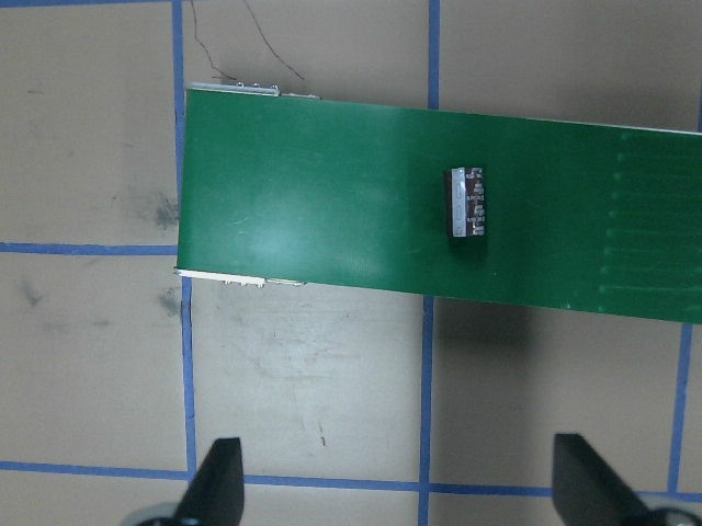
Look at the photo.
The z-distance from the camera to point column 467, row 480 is 50.9 cm.
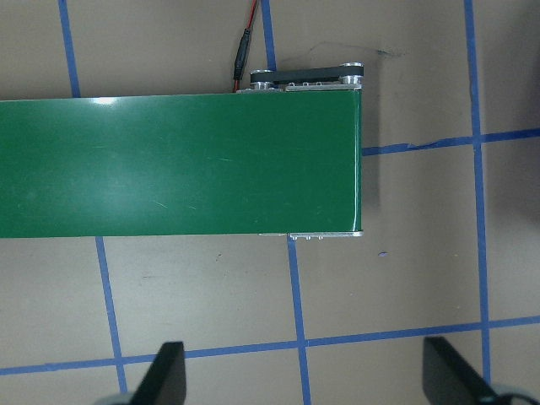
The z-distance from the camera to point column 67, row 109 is 41.5 cm.
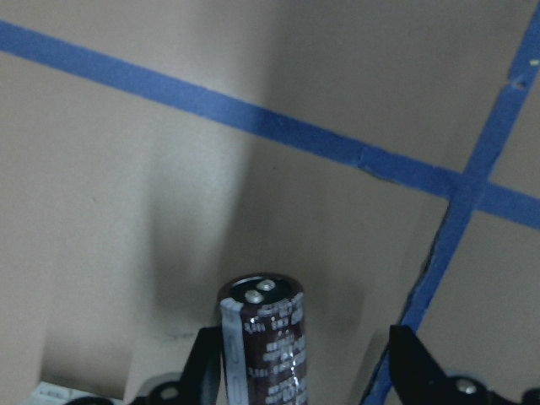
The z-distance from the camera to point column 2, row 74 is 13.4 cm.
